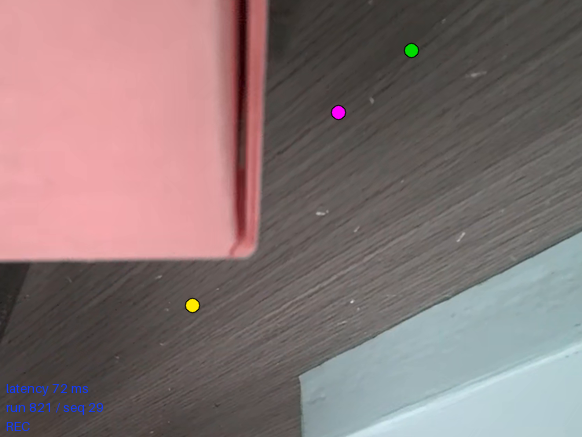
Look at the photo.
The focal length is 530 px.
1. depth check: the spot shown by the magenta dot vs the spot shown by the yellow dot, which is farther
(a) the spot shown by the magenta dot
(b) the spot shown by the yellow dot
b
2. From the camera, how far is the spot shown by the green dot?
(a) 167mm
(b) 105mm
a
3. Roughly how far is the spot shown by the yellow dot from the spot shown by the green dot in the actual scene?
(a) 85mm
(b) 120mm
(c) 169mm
b
